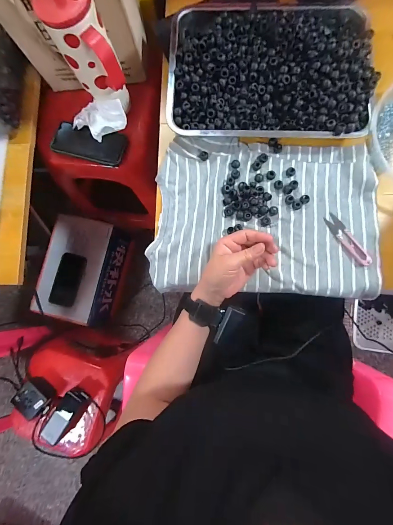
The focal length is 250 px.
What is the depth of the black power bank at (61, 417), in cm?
65.4
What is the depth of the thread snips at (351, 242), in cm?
42.8
